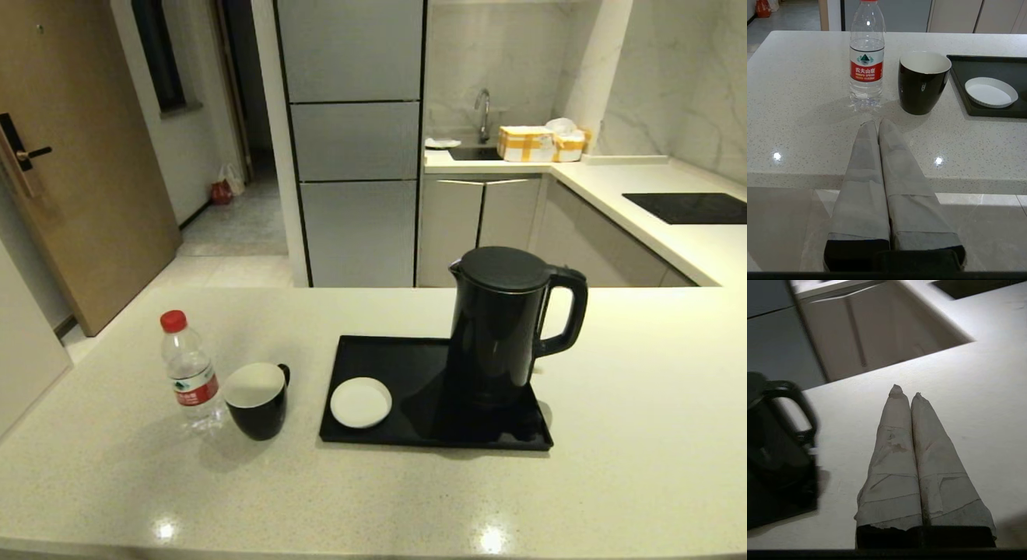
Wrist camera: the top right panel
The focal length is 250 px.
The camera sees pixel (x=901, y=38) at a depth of 79.5cm.
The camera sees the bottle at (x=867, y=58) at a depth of 43.8cm.
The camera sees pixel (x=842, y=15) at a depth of 186.5cm.
